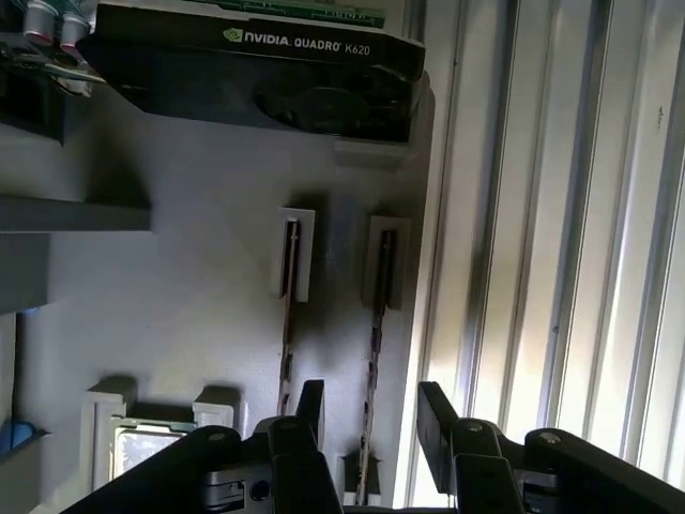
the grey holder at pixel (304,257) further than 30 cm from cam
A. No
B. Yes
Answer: A
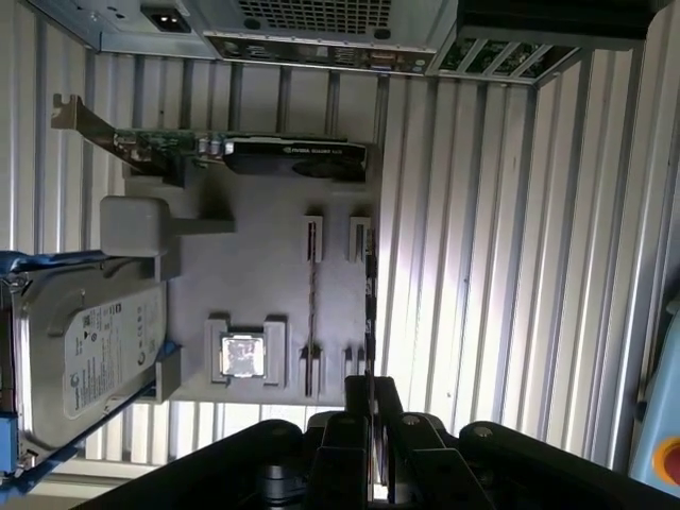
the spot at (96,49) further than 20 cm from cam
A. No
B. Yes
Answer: B
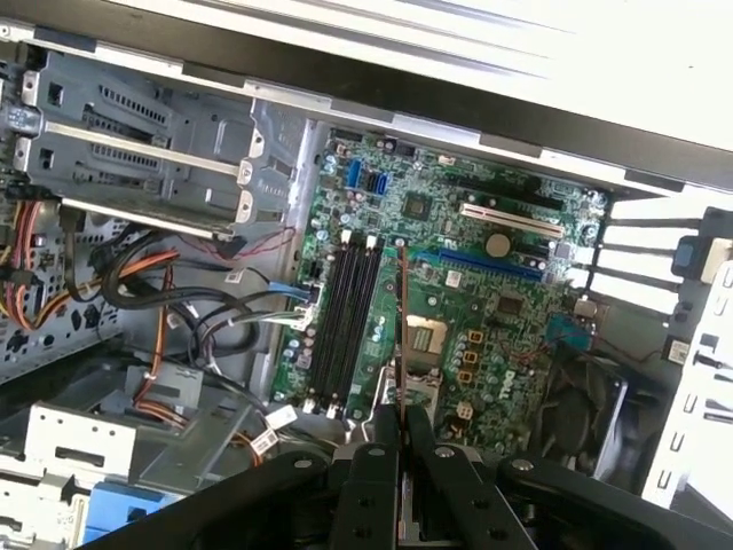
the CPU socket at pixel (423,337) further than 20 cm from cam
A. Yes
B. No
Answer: A
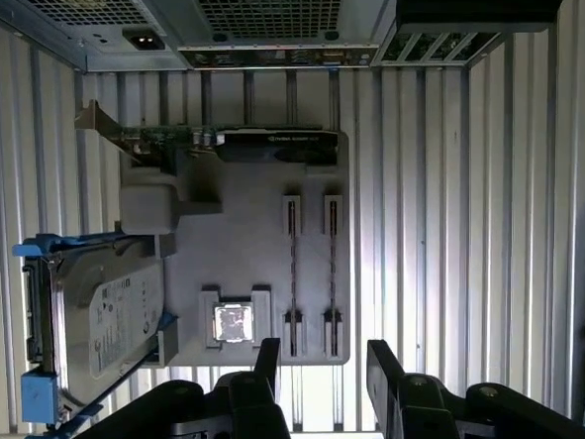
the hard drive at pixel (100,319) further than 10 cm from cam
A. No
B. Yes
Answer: B
